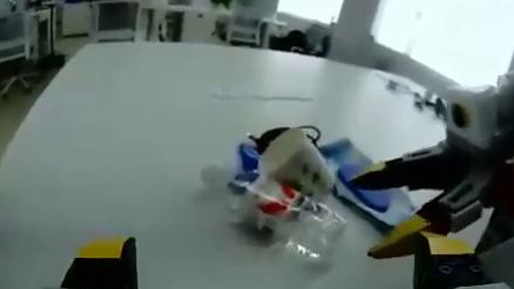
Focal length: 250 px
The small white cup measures 55 millimetres across.
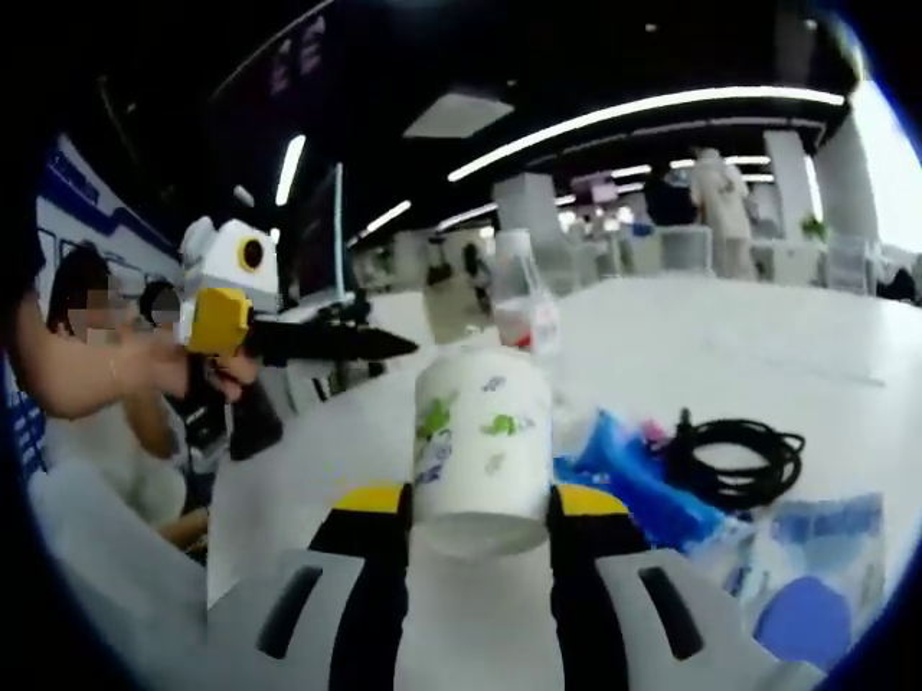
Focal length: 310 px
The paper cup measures 51 millimetres across.
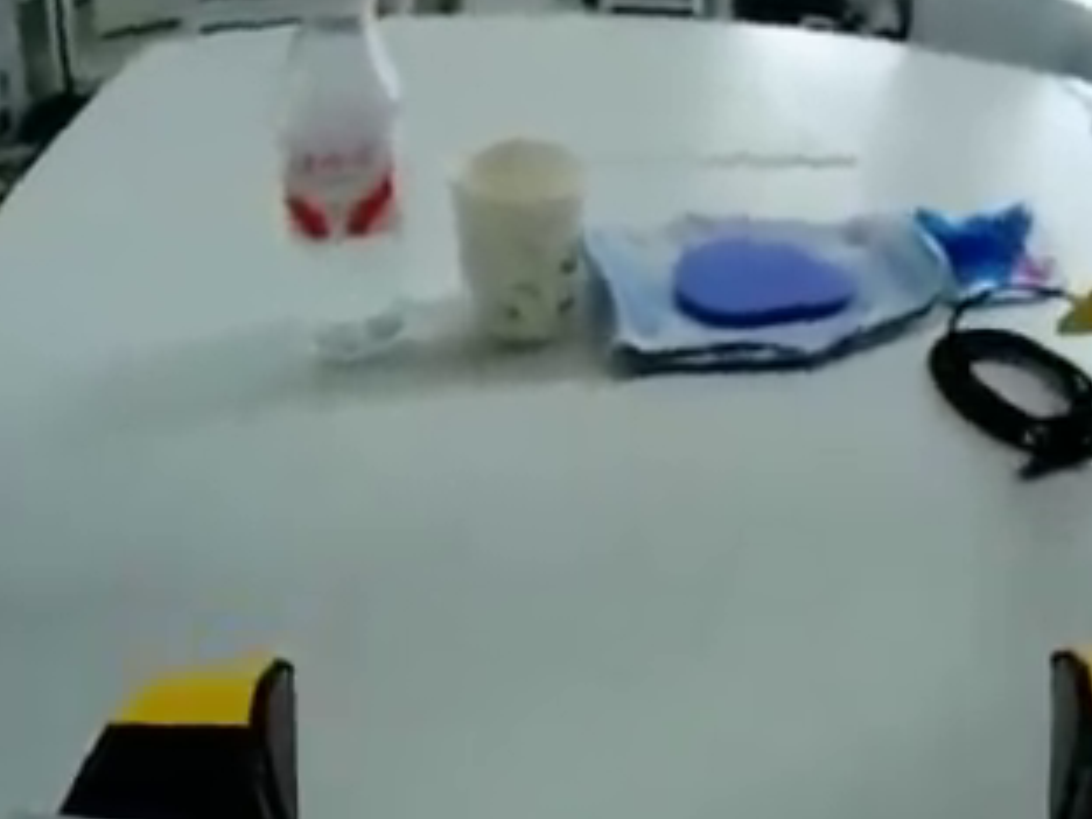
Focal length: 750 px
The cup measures 53 millimetres across.
